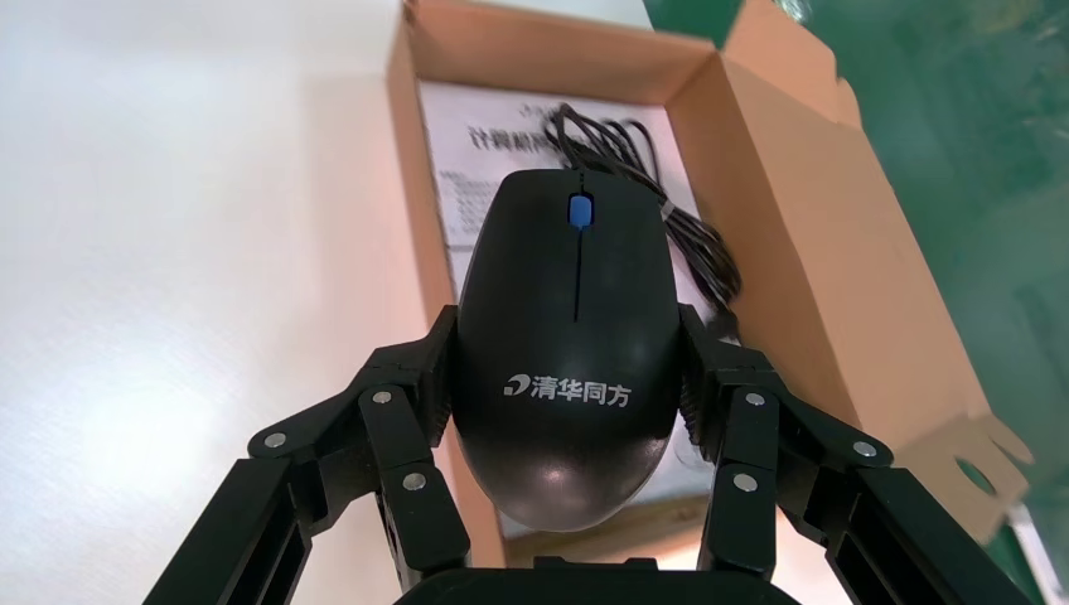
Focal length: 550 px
How wide must the gripper open to fit around the black mouse, in cm?
=> 5.4 centimeters
